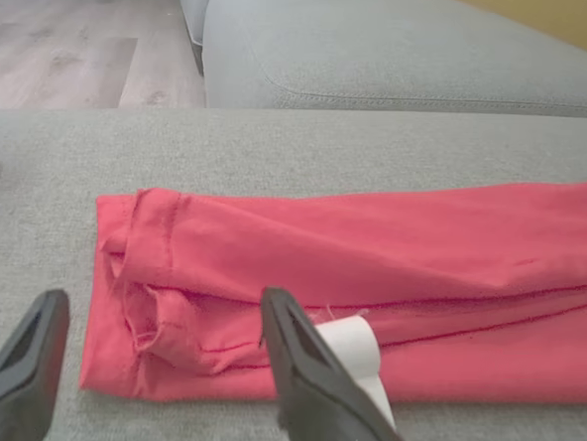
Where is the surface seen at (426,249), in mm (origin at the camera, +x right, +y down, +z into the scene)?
(56, 14, 232)

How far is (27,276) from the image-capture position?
0.189m

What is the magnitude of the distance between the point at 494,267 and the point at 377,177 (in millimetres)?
111

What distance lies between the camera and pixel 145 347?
0.148 metres

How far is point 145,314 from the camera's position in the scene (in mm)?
163

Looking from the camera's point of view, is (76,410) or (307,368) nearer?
(307,368)

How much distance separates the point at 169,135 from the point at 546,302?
23.8 centimetres

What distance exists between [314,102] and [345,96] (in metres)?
0.037

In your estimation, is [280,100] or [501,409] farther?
[280,100]

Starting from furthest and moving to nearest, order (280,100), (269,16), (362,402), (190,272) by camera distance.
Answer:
(269,16), (280,100), (190,272), (362,402)

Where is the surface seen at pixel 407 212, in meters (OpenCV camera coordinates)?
(0.052, -0.003, 0.254)

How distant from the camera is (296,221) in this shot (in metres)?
0.233

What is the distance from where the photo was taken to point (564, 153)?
378mm

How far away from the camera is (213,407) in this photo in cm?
15.7

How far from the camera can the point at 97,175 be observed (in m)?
0.273

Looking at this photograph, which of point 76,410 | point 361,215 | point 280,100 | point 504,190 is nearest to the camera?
point 76,410

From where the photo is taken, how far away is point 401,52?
718 mm

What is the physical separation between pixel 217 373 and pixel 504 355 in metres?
0.102

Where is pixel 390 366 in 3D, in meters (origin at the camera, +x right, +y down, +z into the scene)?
(0.033, 0.050, 0.176)

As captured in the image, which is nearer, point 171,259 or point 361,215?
point 171,259

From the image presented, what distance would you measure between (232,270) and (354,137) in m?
0.208

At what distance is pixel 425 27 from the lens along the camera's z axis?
0.819 meters

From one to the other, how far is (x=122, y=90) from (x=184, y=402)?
1.589 metres
